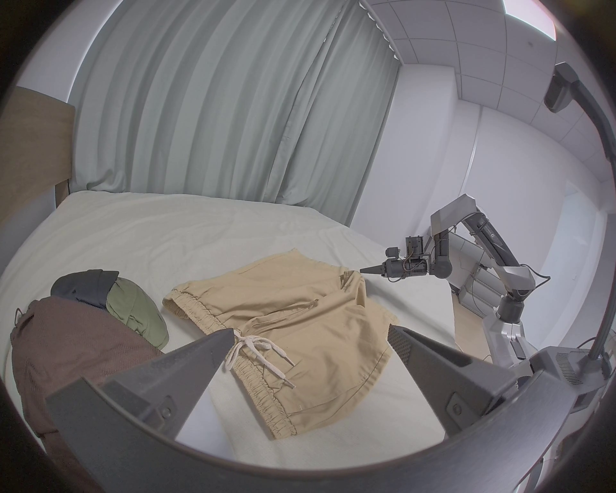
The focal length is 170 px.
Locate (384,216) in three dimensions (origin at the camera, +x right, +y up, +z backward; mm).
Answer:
(1039, 420, -2116)

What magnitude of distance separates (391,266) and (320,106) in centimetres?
146.4

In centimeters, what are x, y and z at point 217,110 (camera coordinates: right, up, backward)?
(-56.3, 84.5, -76.9)

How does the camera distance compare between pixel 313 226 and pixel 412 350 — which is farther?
pixel 313 226

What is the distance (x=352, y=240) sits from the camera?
41.94 inches

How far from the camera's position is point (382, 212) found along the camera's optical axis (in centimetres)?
211.5

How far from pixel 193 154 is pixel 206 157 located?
85mm

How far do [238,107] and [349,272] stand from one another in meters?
1.200

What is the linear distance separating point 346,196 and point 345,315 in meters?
1.858

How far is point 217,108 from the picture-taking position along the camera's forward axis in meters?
0.762

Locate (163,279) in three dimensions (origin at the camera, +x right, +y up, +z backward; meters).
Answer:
(-0.315, -0.071, -0.288)

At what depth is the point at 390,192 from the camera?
201.3 cm

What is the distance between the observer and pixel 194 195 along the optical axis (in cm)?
92.6

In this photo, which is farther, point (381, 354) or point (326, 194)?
point (326, 194)

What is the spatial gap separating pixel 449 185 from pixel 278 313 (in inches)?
108.01

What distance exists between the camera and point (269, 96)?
3.006 ft

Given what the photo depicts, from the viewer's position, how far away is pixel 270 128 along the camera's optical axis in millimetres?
1068

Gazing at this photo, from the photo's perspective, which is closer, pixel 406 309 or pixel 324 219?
pixel 406 309

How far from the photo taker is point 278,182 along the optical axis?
4.359ft

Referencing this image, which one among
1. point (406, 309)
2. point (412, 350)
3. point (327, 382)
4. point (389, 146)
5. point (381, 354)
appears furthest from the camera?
point (389, 146)

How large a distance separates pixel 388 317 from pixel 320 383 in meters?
0.292

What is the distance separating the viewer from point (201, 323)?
0.209 m

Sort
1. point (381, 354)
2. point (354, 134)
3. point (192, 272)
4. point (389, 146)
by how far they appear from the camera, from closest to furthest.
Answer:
point (381, 354) → point (192, 272) → point (354, 134) → point (389, 146)
